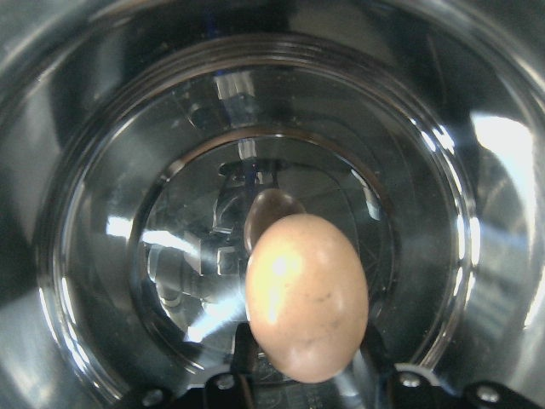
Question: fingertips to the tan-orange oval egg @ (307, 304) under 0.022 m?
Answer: nope

